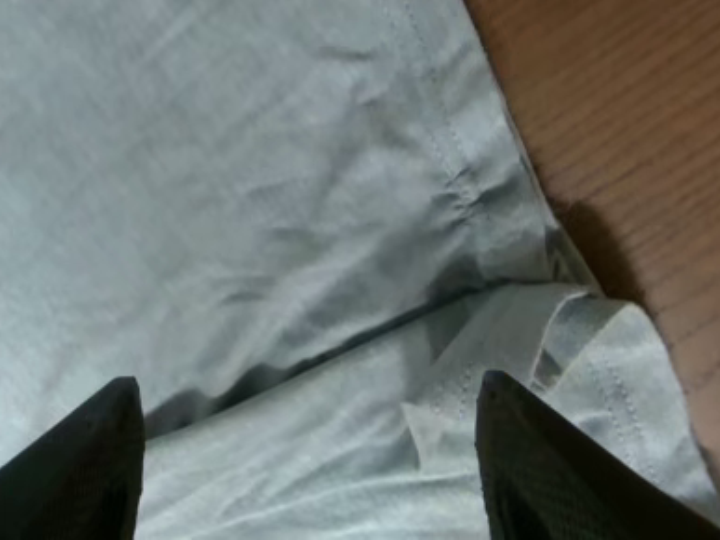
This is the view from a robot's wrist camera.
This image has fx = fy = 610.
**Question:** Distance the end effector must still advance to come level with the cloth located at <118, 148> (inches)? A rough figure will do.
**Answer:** Approx. 4 in.

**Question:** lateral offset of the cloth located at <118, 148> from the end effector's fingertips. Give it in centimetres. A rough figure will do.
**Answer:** 6 cm left.

